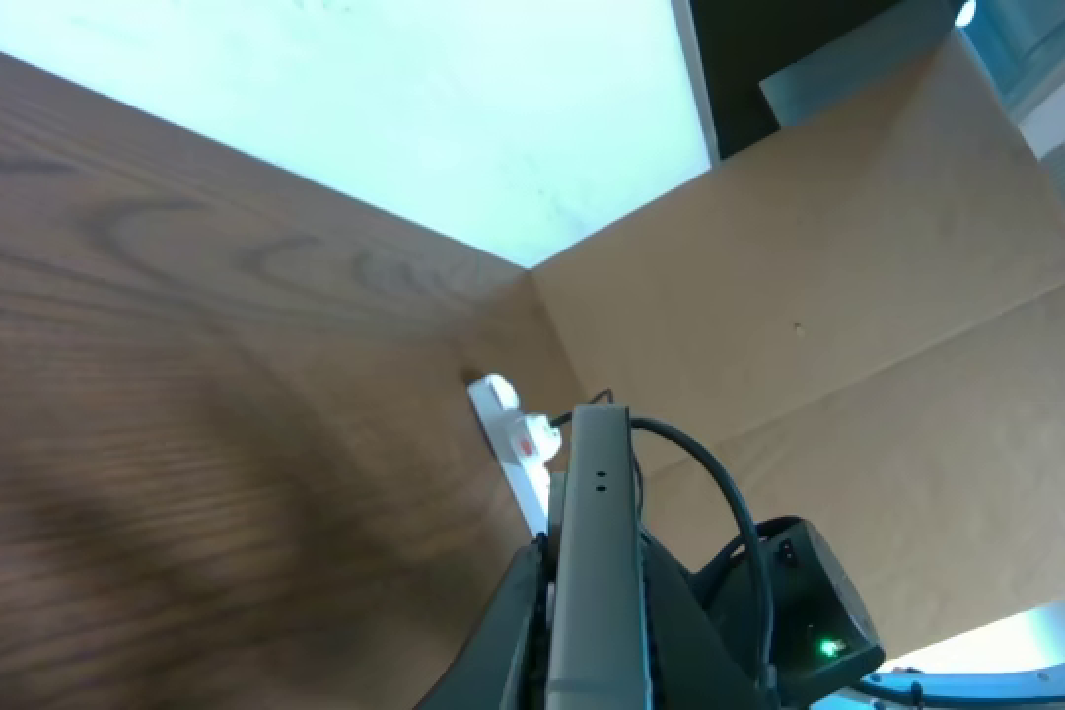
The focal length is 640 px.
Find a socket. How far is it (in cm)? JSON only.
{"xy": [509, 426], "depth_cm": 65.7}
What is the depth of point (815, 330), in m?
0.997
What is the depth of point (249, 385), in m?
0.391
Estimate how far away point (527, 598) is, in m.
0.076
